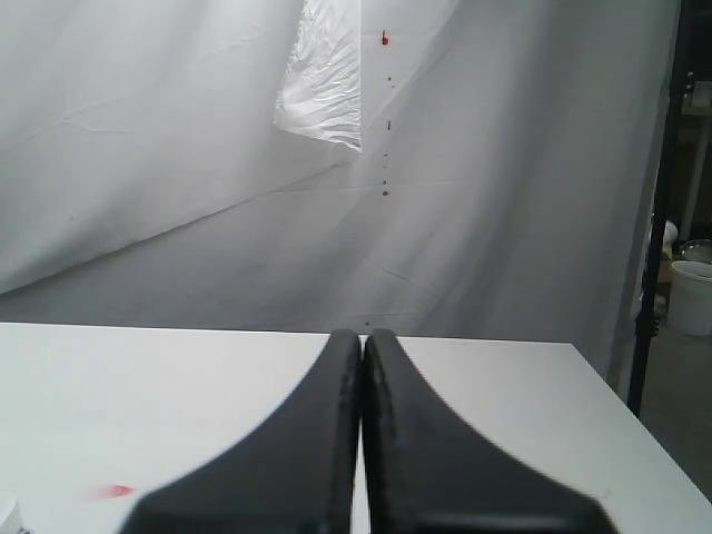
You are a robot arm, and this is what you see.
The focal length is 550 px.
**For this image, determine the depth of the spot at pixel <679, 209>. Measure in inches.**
~103.9 inches

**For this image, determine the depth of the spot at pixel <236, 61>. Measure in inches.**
~33.6 inches

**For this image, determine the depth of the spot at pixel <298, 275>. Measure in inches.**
~37.8 inches

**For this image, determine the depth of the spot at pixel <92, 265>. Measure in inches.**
~36.3 inches

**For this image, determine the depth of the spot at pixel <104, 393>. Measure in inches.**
~21.3 inches

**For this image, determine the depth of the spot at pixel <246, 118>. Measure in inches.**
~34.6 inches

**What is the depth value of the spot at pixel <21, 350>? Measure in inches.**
~24.0 inches

